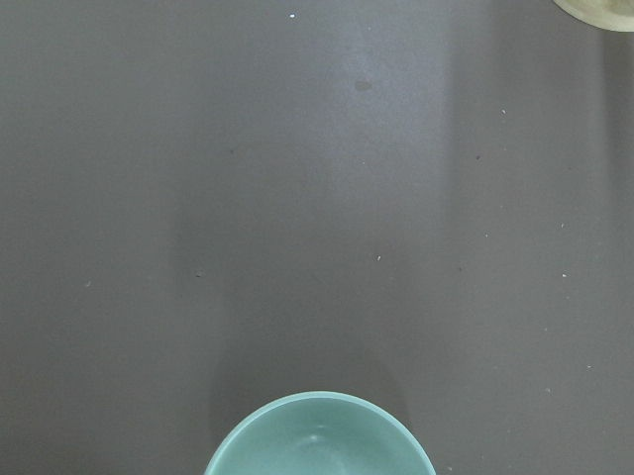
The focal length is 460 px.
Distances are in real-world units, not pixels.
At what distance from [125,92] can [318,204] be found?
0.171 meters

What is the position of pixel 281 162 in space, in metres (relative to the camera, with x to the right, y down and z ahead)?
(-0.027, -0.055, 0.342)

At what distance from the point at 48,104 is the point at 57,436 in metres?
0.239

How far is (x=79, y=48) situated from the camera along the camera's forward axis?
1.166ft

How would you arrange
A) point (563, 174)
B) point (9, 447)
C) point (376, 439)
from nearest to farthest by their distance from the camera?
point (376, 439)
point (9, 447)
point (563, 174)

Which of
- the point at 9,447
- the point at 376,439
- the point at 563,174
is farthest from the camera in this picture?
the point at 563,174

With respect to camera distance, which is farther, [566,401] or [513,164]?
[513,164]

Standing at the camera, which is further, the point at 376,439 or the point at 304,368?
the point at 304,368

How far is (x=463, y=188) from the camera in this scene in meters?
0.341

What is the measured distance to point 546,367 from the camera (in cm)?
31.8

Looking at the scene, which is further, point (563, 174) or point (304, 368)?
point (563, 174)

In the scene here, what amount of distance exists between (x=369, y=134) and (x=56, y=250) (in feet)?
0.794

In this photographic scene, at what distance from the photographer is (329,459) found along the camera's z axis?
0.978 ft

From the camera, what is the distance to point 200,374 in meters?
0.312

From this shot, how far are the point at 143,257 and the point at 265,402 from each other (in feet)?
0.436

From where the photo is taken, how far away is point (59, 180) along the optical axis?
0.335 m

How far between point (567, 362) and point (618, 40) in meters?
0.261

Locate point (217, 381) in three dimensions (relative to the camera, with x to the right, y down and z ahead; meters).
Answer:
(-0.068, 0.099, 0.311)

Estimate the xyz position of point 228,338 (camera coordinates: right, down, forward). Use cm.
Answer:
(-6.2, 7.1, 31.7)

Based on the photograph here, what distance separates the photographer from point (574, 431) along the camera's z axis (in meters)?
0.310

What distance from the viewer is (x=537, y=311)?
32.5cm

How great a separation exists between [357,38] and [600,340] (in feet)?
0.948

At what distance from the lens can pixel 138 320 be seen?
0.318 metres
